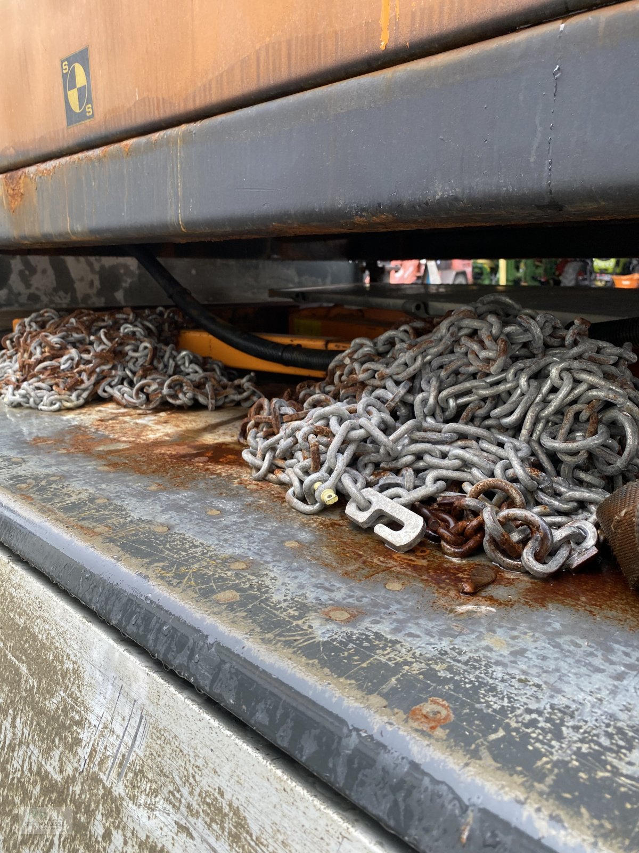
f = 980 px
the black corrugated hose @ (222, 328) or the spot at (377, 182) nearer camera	The spot at (377, 182)
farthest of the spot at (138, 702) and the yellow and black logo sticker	The yellow and black logo sticker
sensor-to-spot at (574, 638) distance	1.04 m
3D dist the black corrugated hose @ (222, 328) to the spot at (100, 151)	0.49 m
